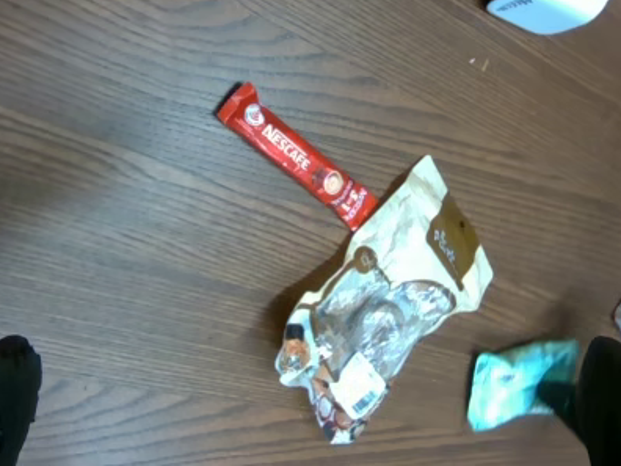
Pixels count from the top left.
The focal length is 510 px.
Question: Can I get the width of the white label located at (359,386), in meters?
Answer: 0.039 meters, roughly.

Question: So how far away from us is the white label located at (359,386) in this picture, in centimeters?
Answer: About 41.7 centimeters from the camera.

